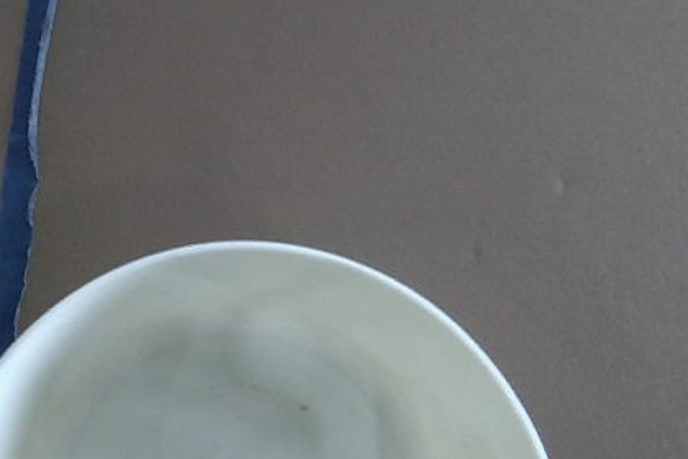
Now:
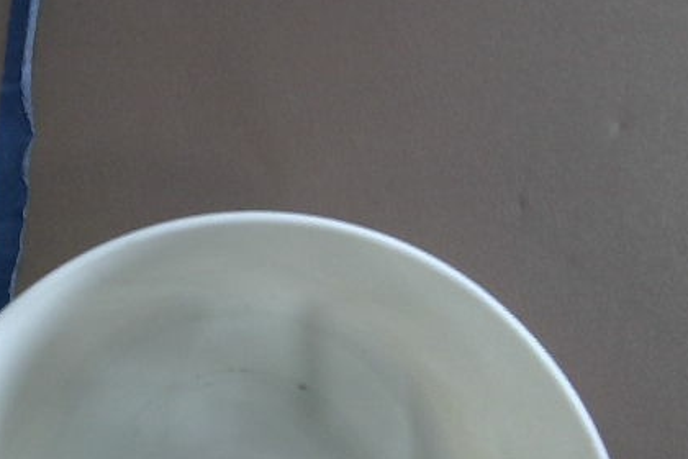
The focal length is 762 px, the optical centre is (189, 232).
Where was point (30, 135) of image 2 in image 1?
[35, 181]
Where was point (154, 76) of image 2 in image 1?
[149, 130]
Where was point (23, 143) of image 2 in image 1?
[29, 188]
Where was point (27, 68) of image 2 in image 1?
[33, 120]
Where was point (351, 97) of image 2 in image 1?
[326, 153]
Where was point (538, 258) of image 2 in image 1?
[489, 301]
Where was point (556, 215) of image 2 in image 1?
[506, 263]
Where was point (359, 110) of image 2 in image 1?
[333, 165]
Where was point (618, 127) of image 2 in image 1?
[562, 184]
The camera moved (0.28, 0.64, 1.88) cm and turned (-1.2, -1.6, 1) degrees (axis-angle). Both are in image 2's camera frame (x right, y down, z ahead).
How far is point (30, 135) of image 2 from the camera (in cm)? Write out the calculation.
In image 1: (35, 181)
Lens distortion: small
With the camera's turn undone = (35, 181) rotated by (1.2, 1.6, -1) degrees = (56, 168)
Shift in y = 168 - 135 = 33 px
Pixels from centre = 168 - 232 = -64 px
Depth = (focal length × move down - pixels from centre × move ahead) / shift = (762 × 0.64 - (-64) × 1.88) / 33 = (487.68 - (-120.32)) / 33 = 608 / 33 = 18.4 cm
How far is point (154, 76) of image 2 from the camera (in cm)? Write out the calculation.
In image 1: (149, 130)
Lens distortion: small
With the camera's turn undone = (149, 130) rotated by (1.2, 1.6, -1) degrees = (168, 114)
Shift in y = 114 - 76 = 38 px
Pixels from centre = 114 - 232 = -118 px
Depth = (focal length × move down - pixels from centre × move ahead) / shift = (762 × 0.64 - (-118) × 1.88) / 38 = (487.68 - (-221.84)) / 38 = 709.52 / 38 = 18.7 cm
